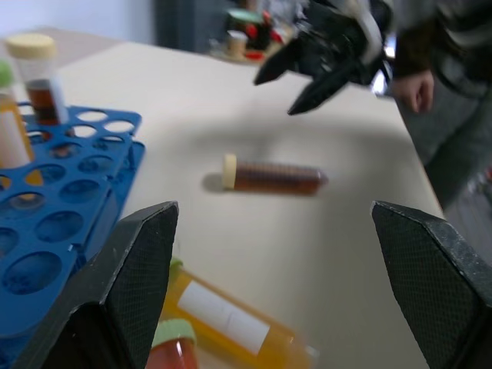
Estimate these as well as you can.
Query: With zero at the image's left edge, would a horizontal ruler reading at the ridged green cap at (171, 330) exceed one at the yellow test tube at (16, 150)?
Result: yes
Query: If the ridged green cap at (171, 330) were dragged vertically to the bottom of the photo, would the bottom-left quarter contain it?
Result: yes
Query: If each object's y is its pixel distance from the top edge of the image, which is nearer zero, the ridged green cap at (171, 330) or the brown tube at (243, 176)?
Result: the brown tube
